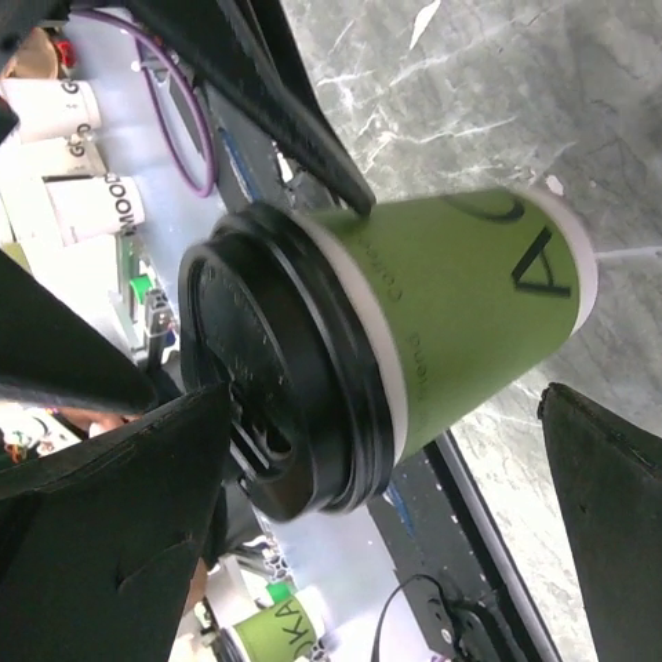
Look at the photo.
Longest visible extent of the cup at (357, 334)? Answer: 0.118 meters
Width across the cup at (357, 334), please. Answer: 0.069 meters
